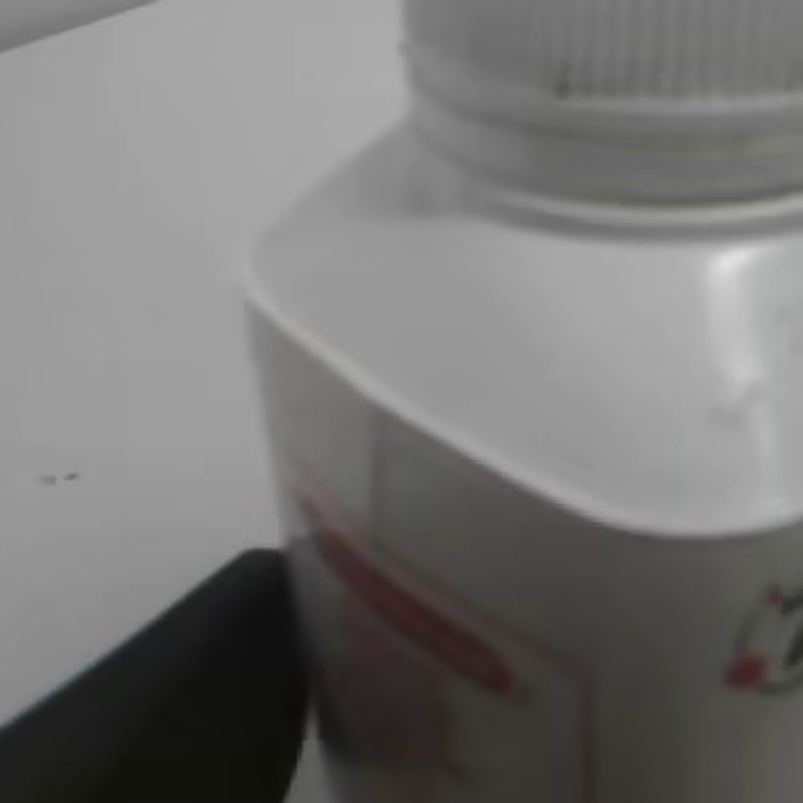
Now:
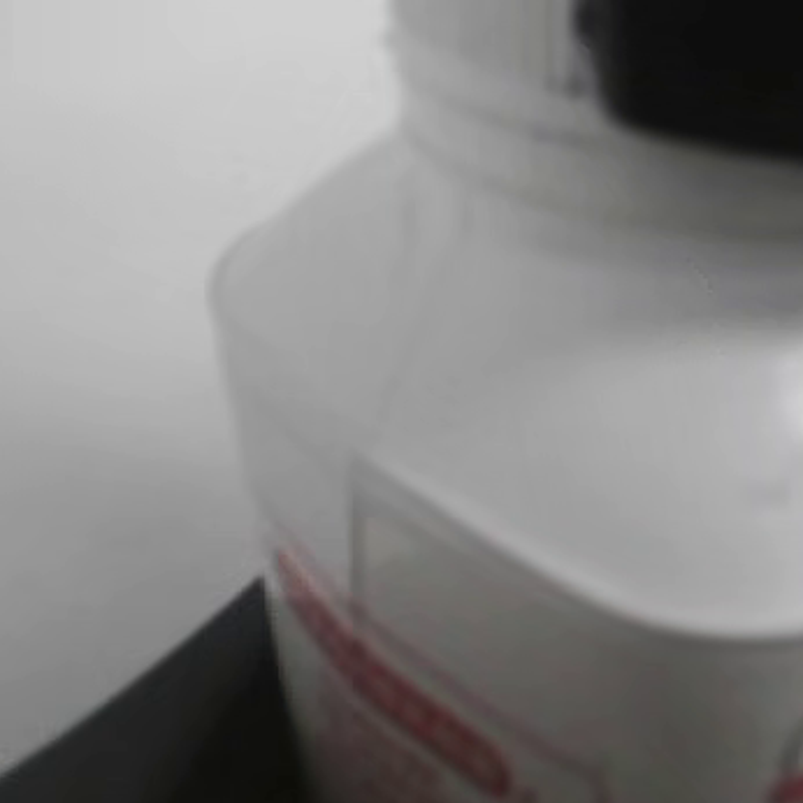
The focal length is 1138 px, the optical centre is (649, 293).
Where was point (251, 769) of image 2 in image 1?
on the gripper
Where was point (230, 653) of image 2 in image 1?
on the gripper
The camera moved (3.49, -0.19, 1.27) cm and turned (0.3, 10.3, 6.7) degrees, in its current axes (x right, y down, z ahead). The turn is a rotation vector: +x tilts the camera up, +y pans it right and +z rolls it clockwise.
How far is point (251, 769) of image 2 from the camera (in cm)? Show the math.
Same point in image 1: it moves with the camera, so can't triangulate
Estimated depth ≈ 9.1 cm
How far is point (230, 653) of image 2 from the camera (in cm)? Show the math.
Same point in image 1: it moves with the camera, so can't triangulate
Estimated depth ≈ 9.4 cm
